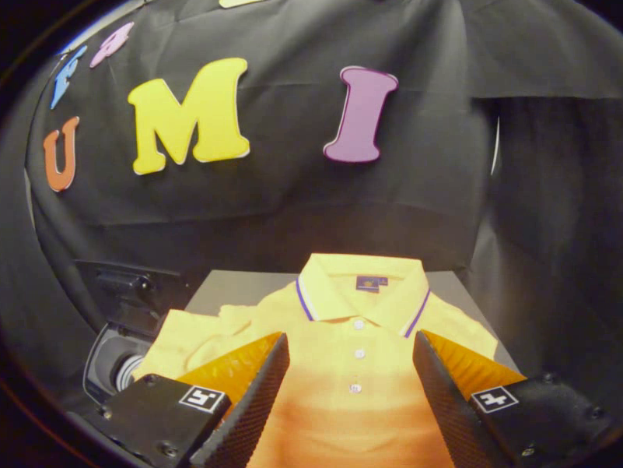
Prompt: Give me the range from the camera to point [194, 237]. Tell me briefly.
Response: The distance between the lens and point [194, 237] is 68.9 centimetres.

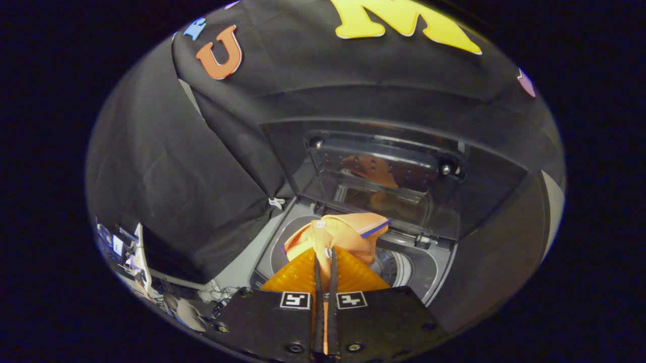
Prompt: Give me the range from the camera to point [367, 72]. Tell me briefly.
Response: The distance between the lens and point [367, 72] is 31.2 centimetres.

